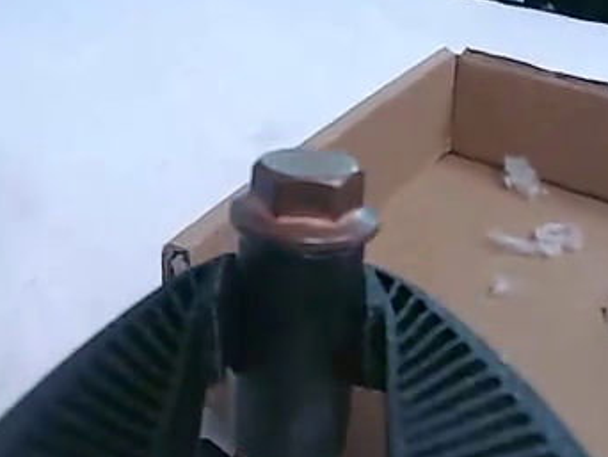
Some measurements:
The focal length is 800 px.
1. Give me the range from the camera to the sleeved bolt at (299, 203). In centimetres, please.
about 11.9 centimetres
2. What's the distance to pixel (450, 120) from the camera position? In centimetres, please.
about 32.6 centimetres
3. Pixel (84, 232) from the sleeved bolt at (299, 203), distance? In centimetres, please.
about 19.2 centimetres
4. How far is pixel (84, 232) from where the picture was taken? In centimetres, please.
about 29.4 centimetres
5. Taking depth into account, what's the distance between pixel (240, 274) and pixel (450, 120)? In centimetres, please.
about 21.9 centimetres
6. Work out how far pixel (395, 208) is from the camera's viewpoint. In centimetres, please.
about 29.9 centimetres
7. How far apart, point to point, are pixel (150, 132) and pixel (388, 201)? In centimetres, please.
about 12.3 centimetres
